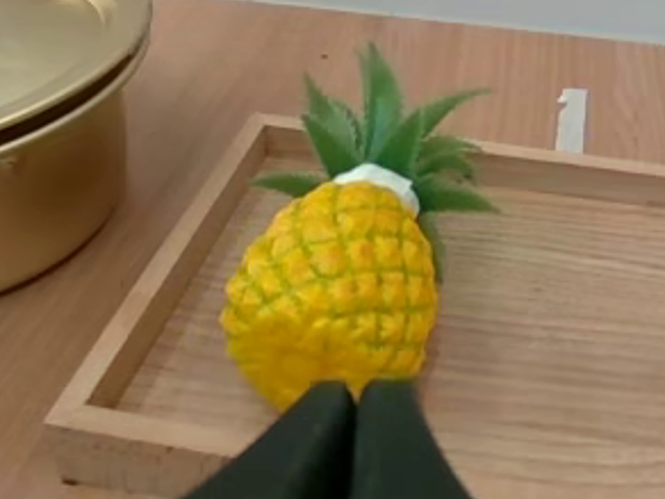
How far does the camera sit from the surface at [563, 411] (m)? Format: JSON
=> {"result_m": 0.262}
Between the surface at [30, 119] and the surface at [333, 149], what's the distance (m)? Format: JSON
=> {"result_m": 0.092}
Estimate the distance from the camera to the surface at [30, 119]. Give it in m. Format: JSON
=> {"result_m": 0.277}
Judging by depth only, is the pineapple @ [331, 292] nearer to the viewer than the surface at [333, 149]? Format: JSON
=> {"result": true}
closest to cam between the surface at [310, 363] and the surface at [42, 5]? Format: JSON
=> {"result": "surface at [310, 363]"}
Is the camera more than 0.59 meters away from the surface at [272, 156]? Format: JSON
=> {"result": false}
I want to know how far the pineapple @ [331, 292] is from the surface at [563, 411]. Give it in m. Format: JSON
=> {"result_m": 0.086}
Distance, the surface at [269, 345] to the surface at [272, 156] (m)? Format: JSON
=> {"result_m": 0.145}
